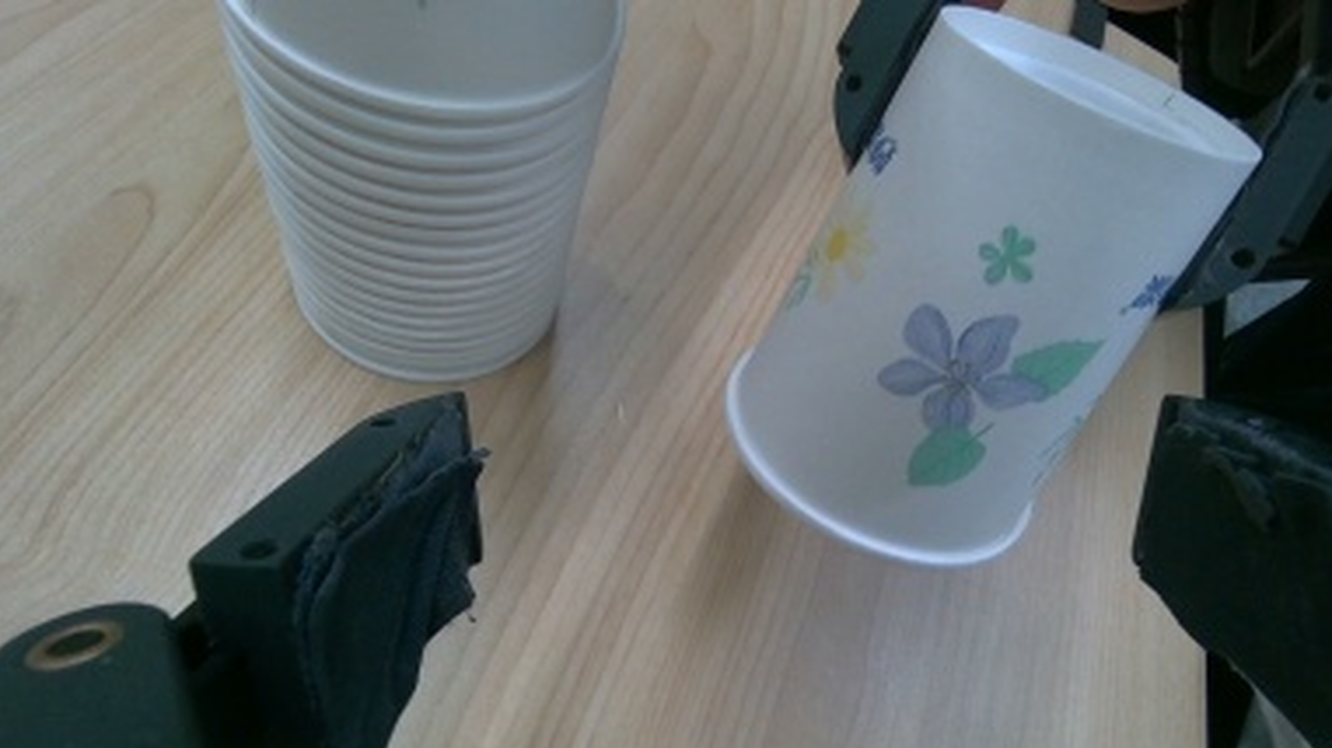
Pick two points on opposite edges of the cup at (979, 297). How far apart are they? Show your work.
True span ≈ 5.3 cm
Opposite edges: (833, 213), (1112, 374)
Span in the image = √((1112 − 833)² + (374 − 213)²) = 322 px
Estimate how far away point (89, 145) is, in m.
0.20
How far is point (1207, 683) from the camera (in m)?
0.25
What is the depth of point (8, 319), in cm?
17.8
